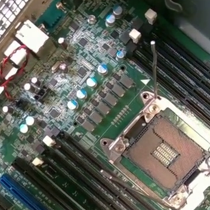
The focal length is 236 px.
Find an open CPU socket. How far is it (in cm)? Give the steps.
Location: (164, 151)
Opposite edges: (148, 176), (197, 119)
Apparent span = √((197 − 148)² + (176 − 119)²) = 75 px
Physical span ≈ 6.8 cm
Distance from the camera = focal length × physical span ÷ apparent span = 236 × 6.8 ÷ 75 = 21.4 cm
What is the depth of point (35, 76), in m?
0.221
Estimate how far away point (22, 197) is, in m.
0.217
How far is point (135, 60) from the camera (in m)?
0.207
